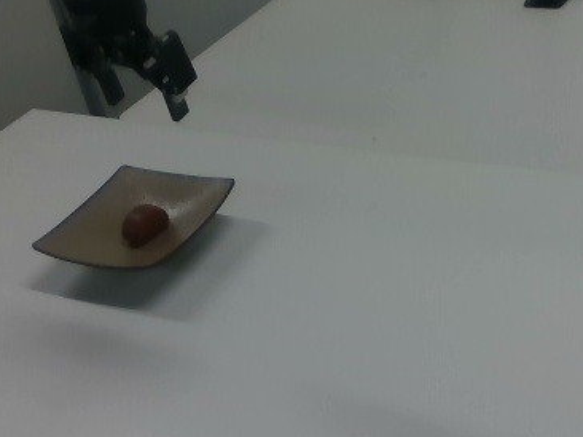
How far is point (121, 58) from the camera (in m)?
0.973
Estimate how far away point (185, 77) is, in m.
0.979
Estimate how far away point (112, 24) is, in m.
0.934
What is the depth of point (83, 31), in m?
0.943
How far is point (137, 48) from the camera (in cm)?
96.3
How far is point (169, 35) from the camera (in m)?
0.953
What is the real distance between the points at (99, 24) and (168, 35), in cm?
6.6
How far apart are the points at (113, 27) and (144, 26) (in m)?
0.034
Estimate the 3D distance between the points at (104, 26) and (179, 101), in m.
0.112
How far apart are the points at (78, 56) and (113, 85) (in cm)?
5.0
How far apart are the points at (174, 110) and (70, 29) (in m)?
0.135
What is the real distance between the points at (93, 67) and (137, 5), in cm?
11.4
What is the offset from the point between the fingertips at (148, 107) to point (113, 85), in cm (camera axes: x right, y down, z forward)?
-4.0, -2.5, 0.9
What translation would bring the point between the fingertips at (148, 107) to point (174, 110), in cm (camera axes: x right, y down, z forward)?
3.4, 0.7, -3.8
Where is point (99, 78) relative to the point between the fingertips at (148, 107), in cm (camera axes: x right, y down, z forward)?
-5.2, -3.0, -0.6
